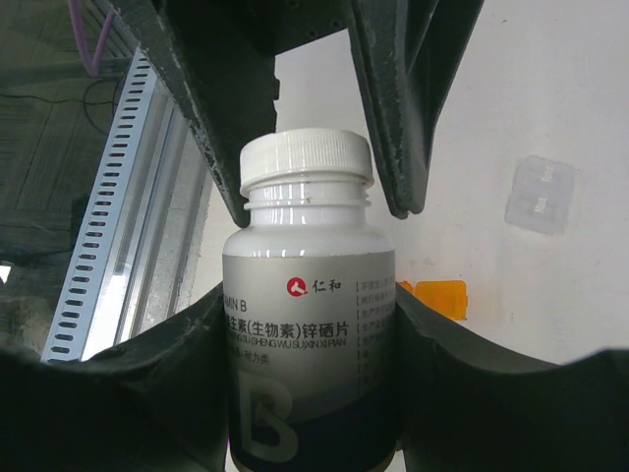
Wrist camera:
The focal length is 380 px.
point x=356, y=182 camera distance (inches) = 4.0
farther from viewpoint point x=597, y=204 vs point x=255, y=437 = point x=597, y=204
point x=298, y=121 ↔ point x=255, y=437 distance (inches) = 12.8
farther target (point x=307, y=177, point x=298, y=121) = point x=298, y=121
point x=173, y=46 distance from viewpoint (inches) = 4.2
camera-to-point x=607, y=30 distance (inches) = 14.4
